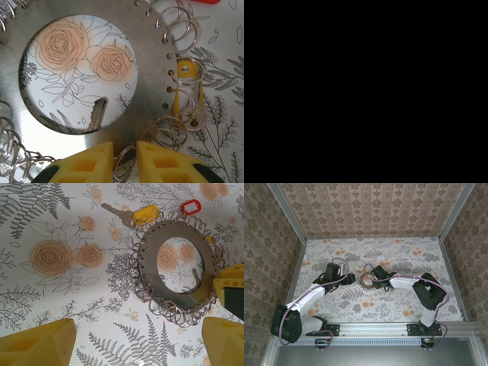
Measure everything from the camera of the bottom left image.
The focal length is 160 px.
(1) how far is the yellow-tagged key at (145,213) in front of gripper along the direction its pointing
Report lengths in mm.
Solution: Approximately 173 millimetres.
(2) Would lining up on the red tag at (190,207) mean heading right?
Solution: Yes.
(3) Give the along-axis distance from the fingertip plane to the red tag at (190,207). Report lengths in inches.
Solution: Approximately 9 inches.
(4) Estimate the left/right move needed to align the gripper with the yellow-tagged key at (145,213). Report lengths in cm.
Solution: Right by 1 centimetre.
